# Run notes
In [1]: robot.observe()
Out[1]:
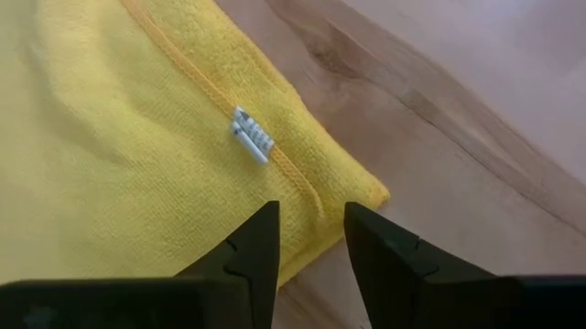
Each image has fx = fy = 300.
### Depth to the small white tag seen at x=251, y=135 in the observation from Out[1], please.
roughly 12 centimetres

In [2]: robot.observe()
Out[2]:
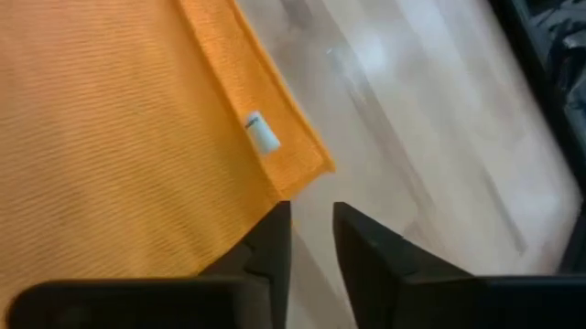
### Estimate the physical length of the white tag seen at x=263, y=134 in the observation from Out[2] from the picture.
roughly 2 centimetres

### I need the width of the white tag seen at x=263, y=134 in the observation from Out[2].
roughly 1 centimetre

